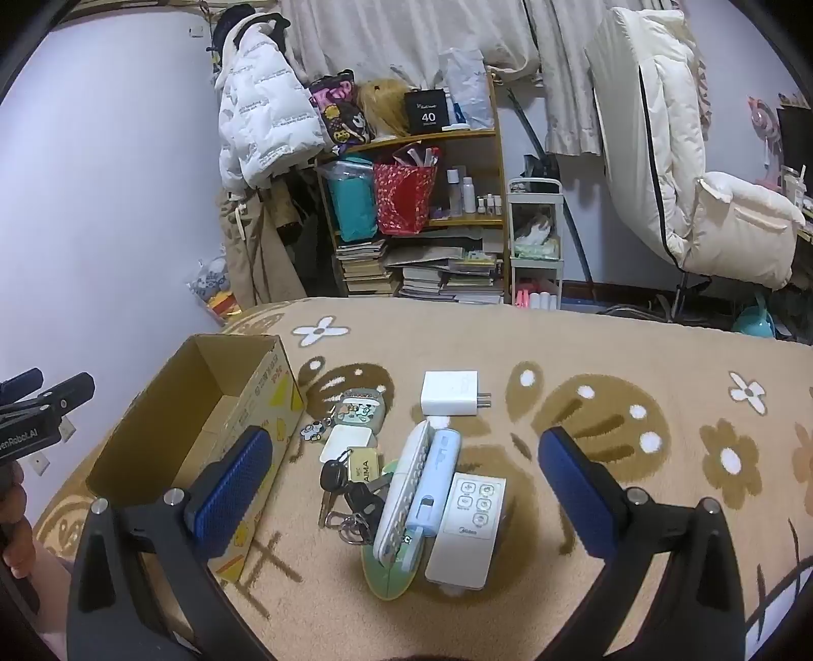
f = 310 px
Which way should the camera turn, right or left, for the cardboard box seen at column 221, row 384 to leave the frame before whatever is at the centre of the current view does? right
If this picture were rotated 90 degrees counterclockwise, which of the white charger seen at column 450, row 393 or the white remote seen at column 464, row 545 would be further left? the white charger
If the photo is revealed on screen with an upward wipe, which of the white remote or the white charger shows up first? the white remote
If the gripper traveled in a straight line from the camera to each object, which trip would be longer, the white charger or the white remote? the white charger
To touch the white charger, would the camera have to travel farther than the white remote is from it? yes
